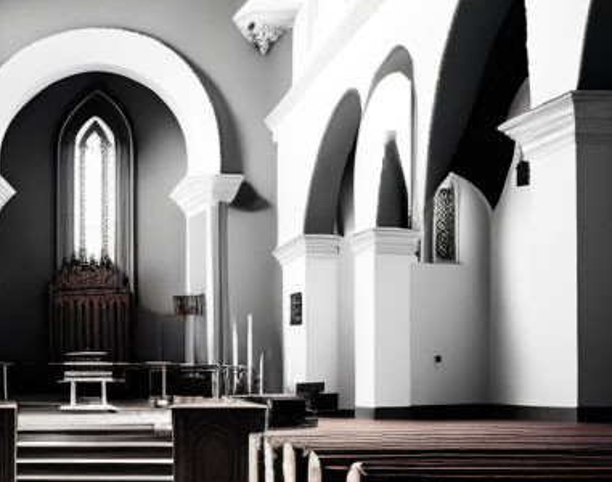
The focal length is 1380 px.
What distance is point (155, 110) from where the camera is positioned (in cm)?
1978

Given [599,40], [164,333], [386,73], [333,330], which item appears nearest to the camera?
[599,40]

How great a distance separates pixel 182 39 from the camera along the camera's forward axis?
59.0ft

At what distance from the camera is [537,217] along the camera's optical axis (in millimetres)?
8748

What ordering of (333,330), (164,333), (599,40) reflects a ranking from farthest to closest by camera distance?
1. (164,333)
2. (333,330)
3. (599,40)

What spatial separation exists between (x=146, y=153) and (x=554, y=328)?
39.4ft

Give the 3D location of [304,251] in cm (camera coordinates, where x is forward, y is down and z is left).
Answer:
(1619, 12, 2)

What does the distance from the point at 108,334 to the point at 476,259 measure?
20.2 feet

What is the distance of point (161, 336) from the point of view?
63.1ft

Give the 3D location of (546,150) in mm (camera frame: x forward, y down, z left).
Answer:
(8580, -560, -1465)

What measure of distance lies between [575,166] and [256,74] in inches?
403

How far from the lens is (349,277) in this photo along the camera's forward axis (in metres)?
16.6

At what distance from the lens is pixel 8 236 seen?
63.5 feet

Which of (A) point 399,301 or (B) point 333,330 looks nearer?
(A) point 399,301

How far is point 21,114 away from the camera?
64.4ft

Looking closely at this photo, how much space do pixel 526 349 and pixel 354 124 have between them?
3.00 meters

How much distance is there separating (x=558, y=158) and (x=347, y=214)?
339 inches

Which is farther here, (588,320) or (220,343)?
(220,343)

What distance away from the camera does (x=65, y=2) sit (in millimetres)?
17899

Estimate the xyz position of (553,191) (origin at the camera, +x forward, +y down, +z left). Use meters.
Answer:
(8.52, -0.30, -1.49)

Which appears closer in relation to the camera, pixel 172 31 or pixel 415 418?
pixel 415 418

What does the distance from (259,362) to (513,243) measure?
4525 mm

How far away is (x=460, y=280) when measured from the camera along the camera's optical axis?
1491 centimetres
